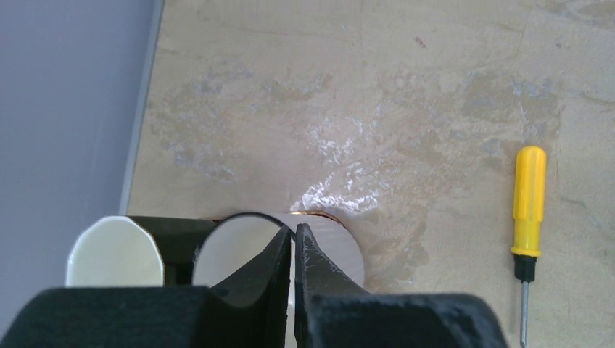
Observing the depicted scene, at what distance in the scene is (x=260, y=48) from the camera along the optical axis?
0.314m

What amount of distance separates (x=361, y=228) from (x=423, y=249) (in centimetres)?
5.4

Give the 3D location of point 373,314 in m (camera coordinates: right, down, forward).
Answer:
(0.006, 0.014, 0.032)

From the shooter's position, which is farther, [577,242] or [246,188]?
[246,188]

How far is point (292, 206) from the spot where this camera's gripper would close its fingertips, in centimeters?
14.1

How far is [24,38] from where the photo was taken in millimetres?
270

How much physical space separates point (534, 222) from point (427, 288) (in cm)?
9.3

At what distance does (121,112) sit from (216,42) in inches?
5.64

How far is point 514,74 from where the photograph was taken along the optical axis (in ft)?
0.824

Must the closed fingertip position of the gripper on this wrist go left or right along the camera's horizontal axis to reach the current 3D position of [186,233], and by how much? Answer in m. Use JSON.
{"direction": "left", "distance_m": 0.082}

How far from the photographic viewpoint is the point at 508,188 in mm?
245

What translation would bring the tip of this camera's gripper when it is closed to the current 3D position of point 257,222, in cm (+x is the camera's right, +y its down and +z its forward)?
(-2.8, 0.5, 5.3)

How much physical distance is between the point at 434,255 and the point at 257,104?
0.698ft

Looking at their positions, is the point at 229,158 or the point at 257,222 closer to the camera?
the point at 257,222

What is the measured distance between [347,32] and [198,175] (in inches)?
7.98

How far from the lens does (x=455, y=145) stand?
0.845ft

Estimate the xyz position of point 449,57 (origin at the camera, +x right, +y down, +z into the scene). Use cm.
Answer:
(11.8, -10.2, 26.6)

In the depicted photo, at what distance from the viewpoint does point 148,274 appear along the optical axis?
0.755 feet

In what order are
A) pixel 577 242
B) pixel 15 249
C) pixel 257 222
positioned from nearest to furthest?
1. pixel 257 222
2. pixel 577 242
3. pixel 15 249

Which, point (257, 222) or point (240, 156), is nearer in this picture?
point (257, 222)

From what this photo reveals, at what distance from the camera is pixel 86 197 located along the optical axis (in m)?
0.340

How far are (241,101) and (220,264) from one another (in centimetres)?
17.4

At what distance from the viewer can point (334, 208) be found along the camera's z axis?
279mm

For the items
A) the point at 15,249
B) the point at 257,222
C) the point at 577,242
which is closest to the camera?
the point at 257,222

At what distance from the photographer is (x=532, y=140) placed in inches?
9.58

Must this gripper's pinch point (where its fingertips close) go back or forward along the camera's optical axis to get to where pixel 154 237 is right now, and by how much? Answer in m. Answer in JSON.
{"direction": "forward", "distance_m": 0.048}

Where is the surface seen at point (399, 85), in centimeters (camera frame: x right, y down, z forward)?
(7.7, -8.1, 27.4)
